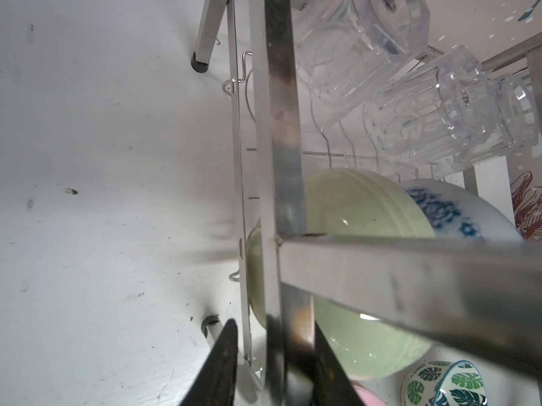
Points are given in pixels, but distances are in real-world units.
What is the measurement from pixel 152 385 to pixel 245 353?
0.103 meters

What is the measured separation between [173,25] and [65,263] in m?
0.209

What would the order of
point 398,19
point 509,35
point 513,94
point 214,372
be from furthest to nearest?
point 509,35
point 513,94
point 398,19
point 214,372

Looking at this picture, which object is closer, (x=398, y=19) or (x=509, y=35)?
(x=398, y=19)

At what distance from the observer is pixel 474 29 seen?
0.429 m

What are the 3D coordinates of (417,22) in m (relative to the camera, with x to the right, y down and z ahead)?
(0.089, -0.103, 0.138)

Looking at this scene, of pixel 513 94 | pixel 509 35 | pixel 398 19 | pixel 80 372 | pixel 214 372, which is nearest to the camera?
pixel 214 372

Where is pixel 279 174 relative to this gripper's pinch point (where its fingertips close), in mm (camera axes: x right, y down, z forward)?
(4, -57, -28)

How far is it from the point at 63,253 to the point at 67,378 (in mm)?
79

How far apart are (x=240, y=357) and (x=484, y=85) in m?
0.244

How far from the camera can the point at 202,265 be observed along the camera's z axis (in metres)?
0.203

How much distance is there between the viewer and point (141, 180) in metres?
0.187

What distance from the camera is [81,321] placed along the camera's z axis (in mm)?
163

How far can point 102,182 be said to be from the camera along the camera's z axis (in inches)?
6.89

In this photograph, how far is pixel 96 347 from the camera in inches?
6.52

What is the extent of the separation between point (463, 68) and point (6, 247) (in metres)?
0.330

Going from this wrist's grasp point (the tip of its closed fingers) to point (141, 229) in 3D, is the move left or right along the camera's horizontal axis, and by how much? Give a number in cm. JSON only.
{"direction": "left", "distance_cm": 10.3}

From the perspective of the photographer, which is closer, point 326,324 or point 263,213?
point 263,213

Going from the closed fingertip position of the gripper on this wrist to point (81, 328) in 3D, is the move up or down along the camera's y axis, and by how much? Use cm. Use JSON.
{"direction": "down", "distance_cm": 3.4}

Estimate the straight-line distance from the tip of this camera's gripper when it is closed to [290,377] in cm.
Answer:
3.0

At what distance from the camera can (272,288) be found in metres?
0.068

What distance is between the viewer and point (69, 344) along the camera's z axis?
159 millimetres

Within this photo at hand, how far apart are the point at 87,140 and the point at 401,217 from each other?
21.7 centimetres

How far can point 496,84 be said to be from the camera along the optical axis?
0.637 ft

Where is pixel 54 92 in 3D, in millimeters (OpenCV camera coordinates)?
(-160, -77, 166)

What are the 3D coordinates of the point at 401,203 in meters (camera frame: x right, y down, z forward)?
(0.063, 0.000, 0.111)

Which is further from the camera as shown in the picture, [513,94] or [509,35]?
[509,35]
